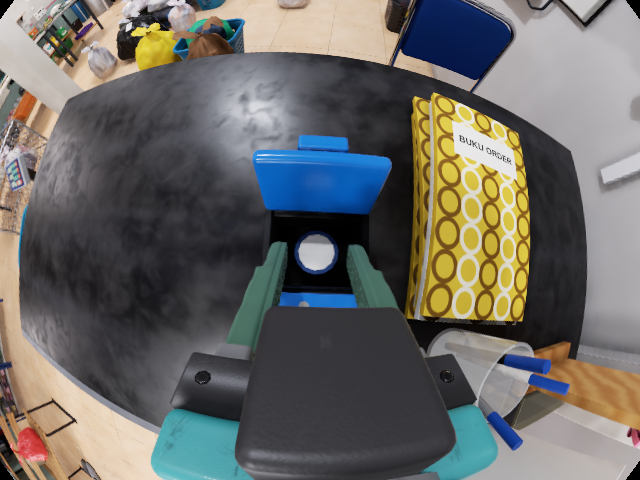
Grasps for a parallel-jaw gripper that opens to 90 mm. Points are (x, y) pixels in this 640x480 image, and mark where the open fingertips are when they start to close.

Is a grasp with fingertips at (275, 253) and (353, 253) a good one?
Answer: Yes

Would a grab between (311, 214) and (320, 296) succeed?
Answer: No

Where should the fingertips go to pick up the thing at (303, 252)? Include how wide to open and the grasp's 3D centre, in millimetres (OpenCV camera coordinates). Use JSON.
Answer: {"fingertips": [[285, 244], [344, 265]], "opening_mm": 53, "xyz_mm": [-4, 13, 198]}

